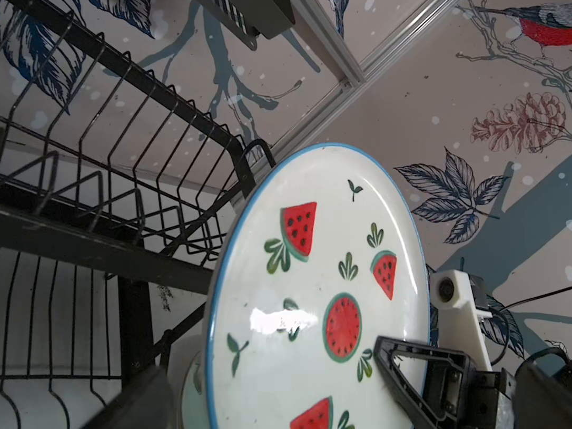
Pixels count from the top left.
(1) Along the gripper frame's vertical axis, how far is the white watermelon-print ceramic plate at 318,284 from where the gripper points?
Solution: It's 0.065 metres down.
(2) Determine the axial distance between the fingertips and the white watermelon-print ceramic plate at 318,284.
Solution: Around 0.106 metres to go.
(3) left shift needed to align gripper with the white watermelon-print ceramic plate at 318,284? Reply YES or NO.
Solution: YES.
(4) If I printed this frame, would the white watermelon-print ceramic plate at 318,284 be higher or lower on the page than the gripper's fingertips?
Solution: The white watermelon-print ceramic plate at 318,284 is higher in the frame.
